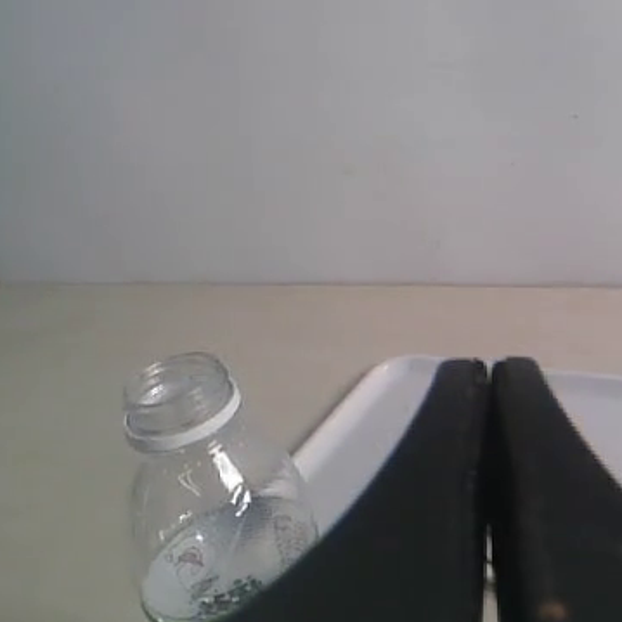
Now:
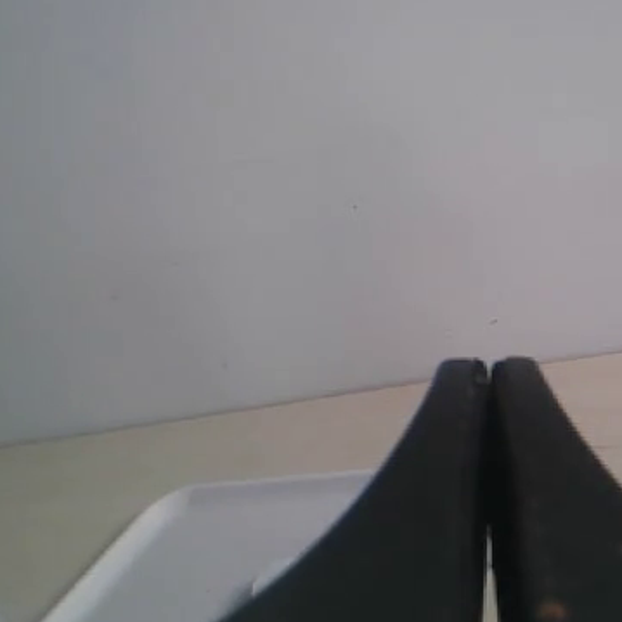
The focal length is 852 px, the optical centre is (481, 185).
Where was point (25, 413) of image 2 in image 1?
[272, 255]
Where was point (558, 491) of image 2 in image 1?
on the gripper
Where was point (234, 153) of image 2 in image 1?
[476, 51]
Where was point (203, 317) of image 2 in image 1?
[431, 197]
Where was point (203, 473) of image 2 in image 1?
[427, 339]
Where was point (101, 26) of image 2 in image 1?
out of view
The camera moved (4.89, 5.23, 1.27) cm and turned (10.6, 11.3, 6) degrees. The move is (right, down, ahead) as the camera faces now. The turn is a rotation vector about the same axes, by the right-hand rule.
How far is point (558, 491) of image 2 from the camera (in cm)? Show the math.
Same point in image 1: it moves with the camera, so can't triangulate
Depth ≈ 8.2 cm
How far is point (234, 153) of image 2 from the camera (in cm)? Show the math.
Same point in image 1: (476, 51)
Lens distortion: small
With the camera's turn undone = (476, 51) rotated by (-10.6, -11.3, -6) degrees = (300, 219)
Parallax in x = 300 - 234 = 66 px
Pixels from centre = 300 - 481 = -181 px
Depth = (focal length * move right - pixels from centre * move ahead) / parallax = (852 * 4.89 - (-181) * 1.27) / 66 = (4166.28 - (-229.87)) / 66 = 4396.15 / 66 = 66.6 cm
